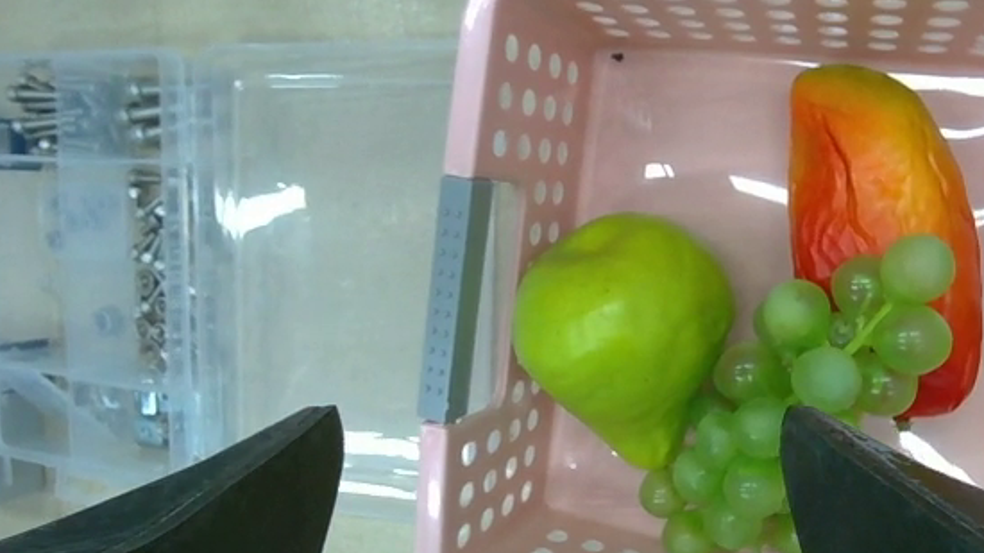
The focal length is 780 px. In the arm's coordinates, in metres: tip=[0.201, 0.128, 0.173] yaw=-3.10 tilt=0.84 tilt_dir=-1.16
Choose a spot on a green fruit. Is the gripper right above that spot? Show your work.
Green fruit: at (623, 292)
Where the gripper would land: (680, 365)
Offset right in the image ≈ -0.017 m
Offset up in the image ≈ 0.023 m
Image right, in the arm's axes = (cos(yaw), sin(yaw)) = (cos(-3.10), sin(-3.10)) = (-0.999, -0.042)
Image up, in the arm's axes = (-sin(yaw), cos(yaw)) = (0.042, -0.999)
Move = offset right · image right + offset up · image up = -0.017 · (-0.999, -0.042) + 0.023 · (0.042, -0.999) = (0.018, -0.022) m
New position = tip + move = (0.201, 0.128) + (0.018, -0.022) = (0.219, 0.106) m
Length of the move = √(0.018² + (-0.022)²) = 0.028 m
Lined up (within 0.02 m)? 0.028 ≥ 0.02, so no
